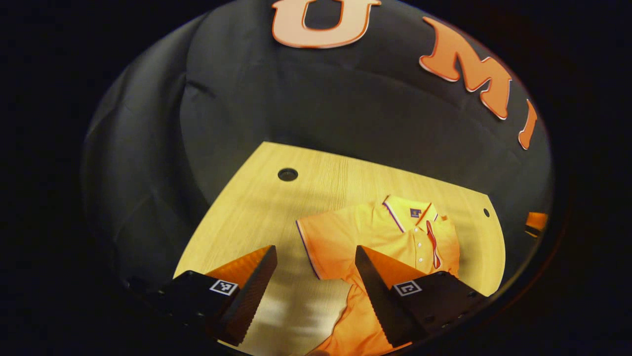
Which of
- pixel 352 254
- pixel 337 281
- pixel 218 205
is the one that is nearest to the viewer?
pixel 337 281

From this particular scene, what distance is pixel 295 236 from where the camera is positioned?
29.2 centimetres

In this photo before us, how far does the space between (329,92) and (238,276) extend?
1.482 ft

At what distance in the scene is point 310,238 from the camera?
0.953 feet

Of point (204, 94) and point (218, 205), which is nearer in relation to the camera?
point (218, 205)

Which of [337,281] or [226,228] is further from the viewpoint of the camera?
[226,228]

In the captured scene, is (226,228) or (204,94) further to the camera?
(204,94)

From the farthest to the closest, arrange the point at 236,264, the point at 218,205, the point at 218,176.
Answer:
the point at 218,176 → the point at 218,205 → the point at 236,264

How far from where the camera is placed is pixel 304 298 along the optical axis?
0.20 meters

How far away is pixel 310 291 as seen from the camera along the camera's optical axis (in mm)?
209

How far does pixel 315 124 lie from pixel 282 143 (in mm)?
155

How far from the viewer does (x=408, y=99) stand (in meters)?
0.31

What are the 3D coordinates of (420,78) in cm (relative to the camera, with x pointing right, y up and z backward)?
(26.6, 29.2, -25.0)

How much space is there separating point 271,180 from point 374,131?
0.33m

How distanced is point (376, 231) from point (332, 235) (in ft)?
0.33

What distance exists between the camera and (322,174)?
439 millimetres

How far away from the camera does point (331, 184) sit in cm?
41.4

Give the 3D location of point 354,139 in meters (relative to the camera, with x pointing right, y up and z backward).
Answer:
(0.122, 0.147, -0.469)

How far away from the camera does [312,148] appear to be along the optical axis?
0.54 meters

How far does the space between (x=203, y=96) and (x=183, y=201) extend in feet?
1.52

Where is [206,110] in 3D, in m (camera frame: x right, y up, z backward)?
(-0.404, 0.295, -0.430)

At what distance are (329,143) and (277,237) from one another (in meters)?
0.36

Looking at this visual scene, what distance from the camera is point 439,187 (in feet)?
1.51
